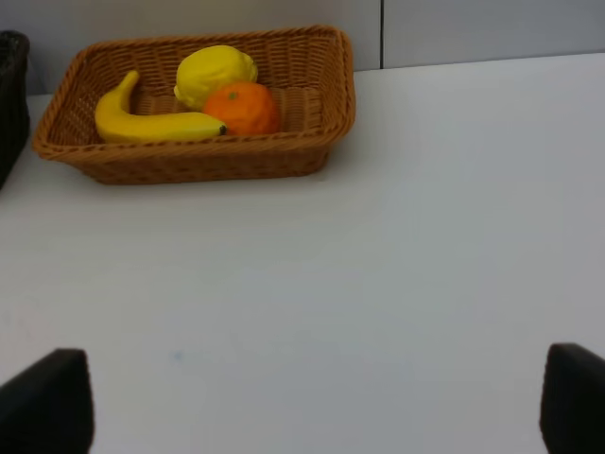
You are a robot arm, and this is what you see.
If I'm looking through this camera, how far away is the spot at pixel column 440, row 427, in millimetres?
380 millimetres.
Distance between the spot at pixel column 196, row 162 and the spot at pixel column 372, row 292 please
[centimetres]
20.4 centimetres.
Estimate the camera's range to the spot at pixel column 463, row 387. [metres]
0.397 metres.
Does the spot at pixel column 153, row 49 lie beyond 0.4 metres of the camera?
Yes.
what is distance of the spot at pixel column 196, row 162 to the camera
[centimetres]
52.8 centimetres.
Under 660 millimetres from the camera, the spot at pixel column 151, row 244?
Yes.
